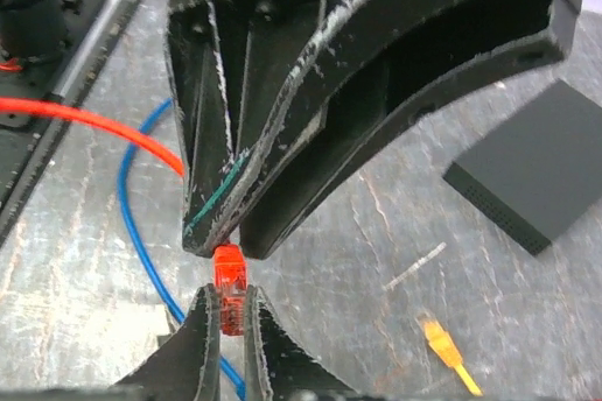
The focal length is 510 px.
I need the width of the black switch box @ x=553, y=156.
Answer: 3.8 inches
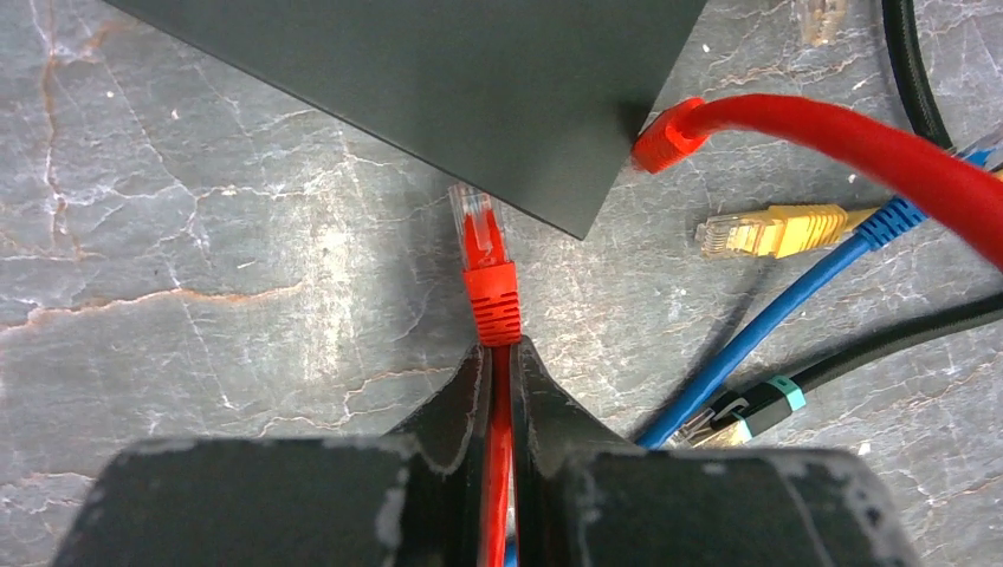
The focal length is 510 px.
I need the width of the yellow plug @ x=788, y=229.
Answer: 0.6 inches
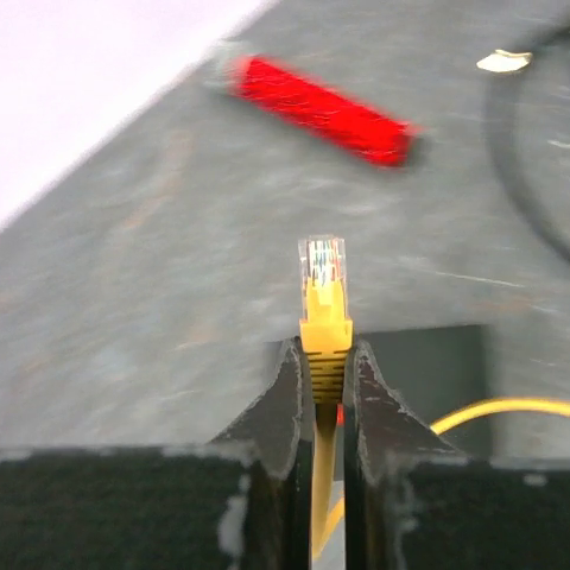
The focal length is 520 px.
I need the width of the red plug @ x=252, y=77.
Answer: 1.4 inches
